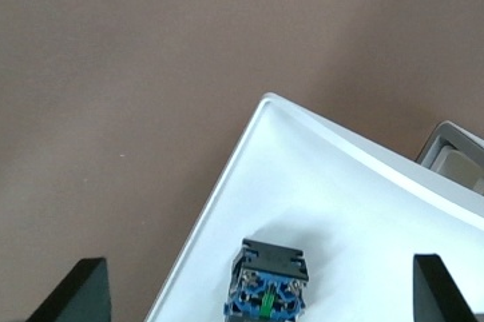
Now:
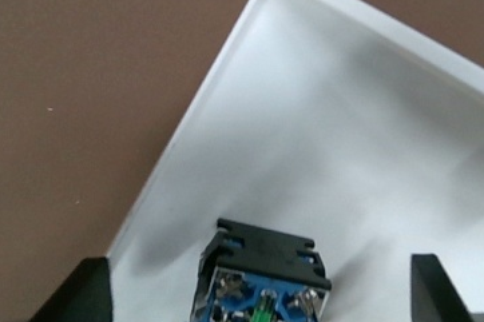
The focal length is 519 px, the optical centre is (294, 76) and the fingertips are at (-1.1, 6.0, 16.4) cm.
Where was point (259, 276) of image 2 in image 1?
[266, 273]
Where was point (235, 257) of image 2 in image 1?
[253, 262]
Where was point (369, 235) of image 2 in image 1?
[339, 247]
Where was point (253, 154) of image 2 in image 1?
[263, 200]
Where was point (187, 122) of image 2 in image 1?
[226, 182]
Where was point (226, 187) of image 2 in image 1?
[250, 219]
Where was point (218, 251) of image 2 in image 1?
[242, 259]
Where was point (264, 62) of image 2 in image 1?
[268, 147]
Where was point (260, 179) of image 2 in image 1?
[270, 214]
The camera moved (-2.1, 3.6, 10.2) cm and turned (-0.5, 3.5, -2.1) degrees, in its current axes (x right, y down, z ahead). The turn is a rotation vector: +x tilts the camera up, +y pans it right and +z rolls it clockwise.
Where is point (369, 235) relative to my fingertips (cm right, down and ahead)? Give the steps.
In image 1: (339, 247)
Lens distortion: small
Corrected for the turn = (339, 247) rotated by (0.5, -3.5, 2.1) degrees = (301, 242)
Shift in x = 301 - 369 = -68 px
Pixels from centre = 301 - 294 = 7 px
Depth = (focal length × move right - pixels from centre × move ahead) / shift = (519 × (-2.1) - 7 × 10.2) / (-68) = (-1089.9 - 71.4) / (-68) = -1161.3 / (-68) = 17.1 cm
Right of the camera = (x - centre x) × depth / focal length = (369 - 294) × 17.1 / 519 = 2.5 cm
Down from the camera = (y - centre y) × depth / focal length = (235 - 76) × 17.1 / 519 = 5.2 cm
Offset = (right, down, depth) - fingertips = (2.5, 5.2, 17.1) - (-1.1, 6.0, 16.4) = (3.6, -0.8, 0.7) cm
Would the fingertips close on that exact spot? maybe
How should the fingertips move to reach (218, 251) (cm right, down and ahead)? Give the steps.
In image 1: (242, 259)
Lens distortion: small, but the point shifts too little to triangulate reliably
Depth by eye ≈ 14.7 cm
Right of the camera = (x - centre x) × depth / focal length = (218 - 294) × 14.7 / 519 = -2.2 cm
Down from the camera = (y - centre y) × depth / focal length = (251 - 76) × 14.7 / 519 = 5.0 cm
Offset = (right, down, depth) - fingertips = (-2.2, 5.0, 14.7) - (-1.1, 6.0, 16.4) = (-1.1, -1.0, -1.7) cm
Would the fingertips close on that exact spot? maybe
